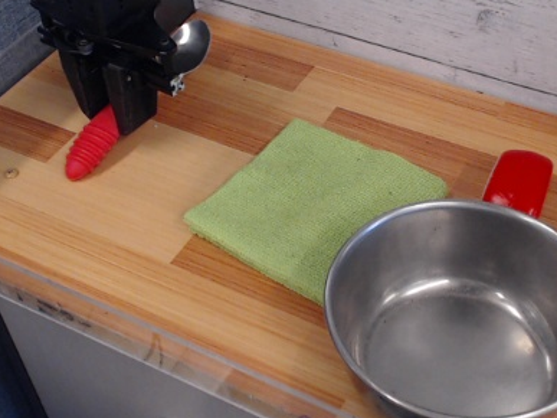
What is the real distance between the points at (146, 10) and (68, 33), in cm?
4.7
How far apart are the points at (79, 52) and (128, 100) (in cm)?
4.0
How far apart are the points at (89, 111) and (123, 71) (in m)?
0.057
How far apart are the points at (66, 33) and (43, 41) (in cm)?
2.7
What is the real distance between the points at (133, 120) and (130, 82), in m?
0.027
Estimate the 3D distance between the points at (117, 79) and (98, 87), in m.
0.043
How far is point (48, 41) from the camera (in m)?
0.507
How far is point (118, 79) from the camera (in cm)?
47.2
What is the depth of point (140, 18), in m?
0.476
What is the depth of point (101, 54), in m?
0.484
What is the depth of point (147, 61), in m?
0.478
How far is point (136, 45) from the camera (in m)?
0.457
